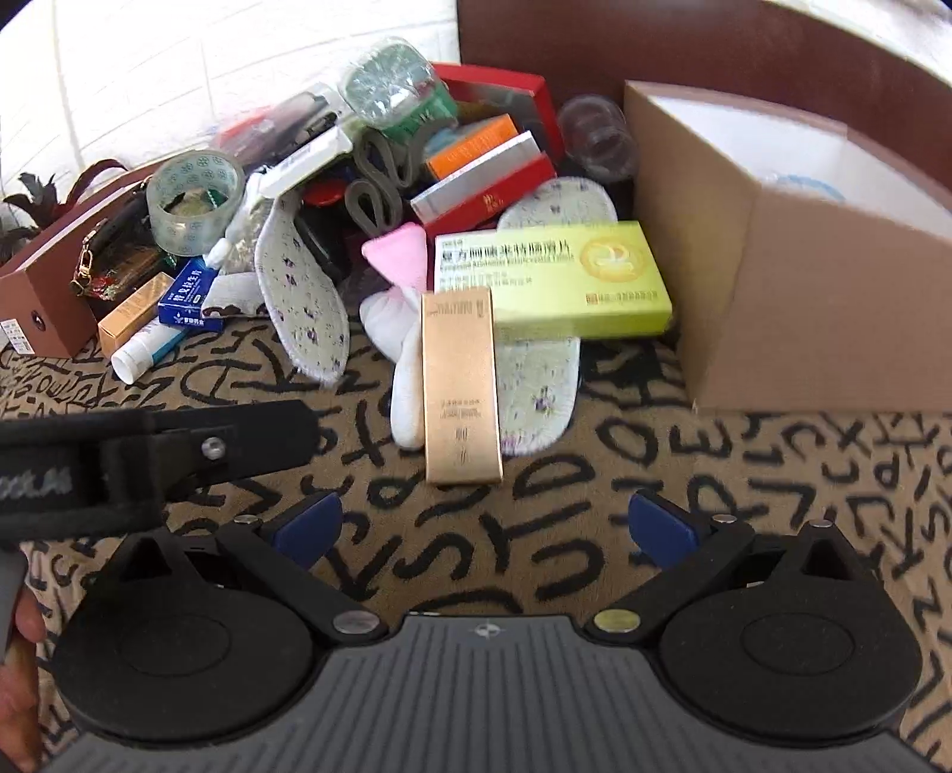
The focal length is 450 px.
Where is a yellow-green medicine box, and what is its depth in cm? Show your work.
Position in the image: (550, 279)
Opposite edges: (434, 288), (661, 277)
Apparent size = √((661 − 434)² + (288 − 277)²) = 227 px
Physical size ≈ 11.7 cm
Distance from the camera = focal length × physical size / apparent size = 450 × 11.7 / 227 = 23.2 cm
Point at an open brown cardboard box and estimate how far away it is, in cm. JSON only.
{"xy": [827, 274], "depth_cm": 13.7}
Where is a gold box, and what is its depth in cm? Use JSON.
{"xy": [461, 383], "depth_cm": 17.7}
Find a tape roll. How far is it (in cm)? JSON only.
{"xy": [194, 198], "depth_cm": 31.8}
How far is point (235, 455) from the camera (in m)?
0.09
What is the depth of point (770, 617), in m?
0.05
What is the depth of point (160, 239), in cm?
28.3
